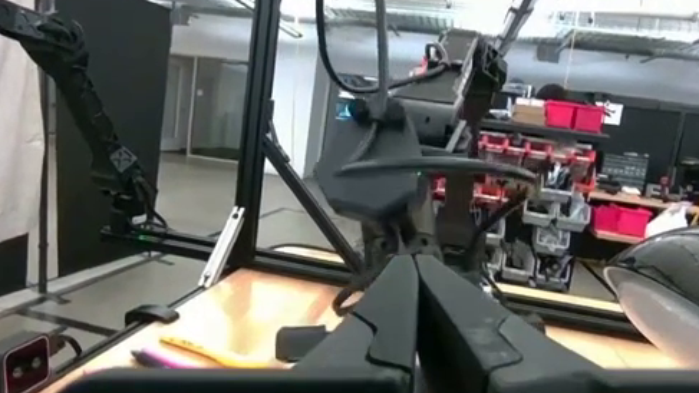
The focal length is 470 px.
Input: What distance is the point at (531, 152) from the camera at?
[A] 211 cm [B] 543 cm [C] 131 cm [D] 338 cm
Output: A
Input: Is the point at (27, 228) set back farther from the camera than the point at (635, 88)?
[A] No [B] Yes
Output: A
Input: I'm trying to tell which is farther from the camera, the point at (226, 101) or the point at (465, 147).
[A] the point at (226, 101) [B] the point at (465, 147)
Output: A
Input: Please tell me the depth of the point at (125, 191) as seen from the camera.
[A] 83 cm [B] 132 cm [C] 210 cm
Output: A
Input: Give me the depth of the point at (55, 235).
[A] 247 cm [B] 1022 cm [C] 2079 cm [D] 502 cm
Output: A
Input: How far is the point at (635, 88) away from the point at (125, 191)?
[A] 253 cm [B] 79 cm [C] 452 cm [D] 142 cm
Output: C
